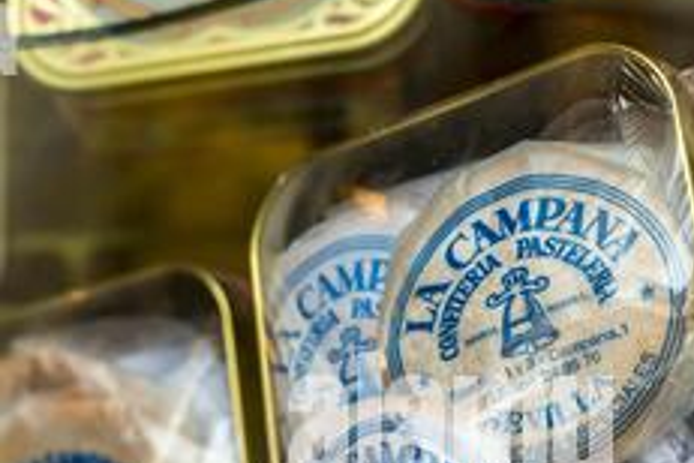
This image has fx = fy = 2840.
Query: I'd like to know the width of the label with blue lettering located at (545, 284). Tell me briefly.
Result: 7.1 centimetres, roughly.
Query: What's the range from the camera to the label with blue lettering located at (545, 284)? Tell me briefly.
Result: Somewhere near 67.5 centimetres.
